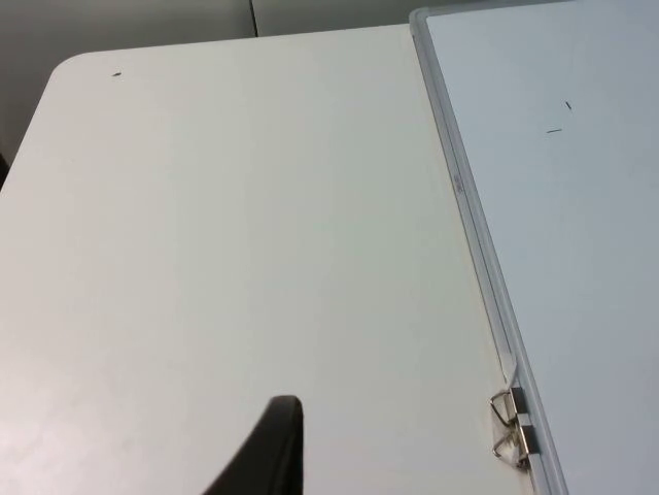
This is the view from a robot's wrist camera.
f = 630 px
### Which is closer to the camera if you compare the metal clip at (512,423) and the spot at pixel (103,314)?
The metal clip at (512,423).

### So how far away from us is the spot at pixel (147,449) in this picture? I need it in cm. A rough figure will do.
42cm.

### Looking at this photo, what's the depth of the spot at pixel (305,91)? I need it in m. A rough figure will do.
0.68m.

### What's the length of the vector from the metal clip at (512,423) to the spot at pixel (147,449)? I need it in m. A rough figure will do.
0.24m.

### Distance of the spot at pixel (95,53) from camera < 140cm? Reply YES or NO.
YES.

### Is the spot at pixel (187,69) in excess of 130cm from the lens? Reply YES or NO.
NO.

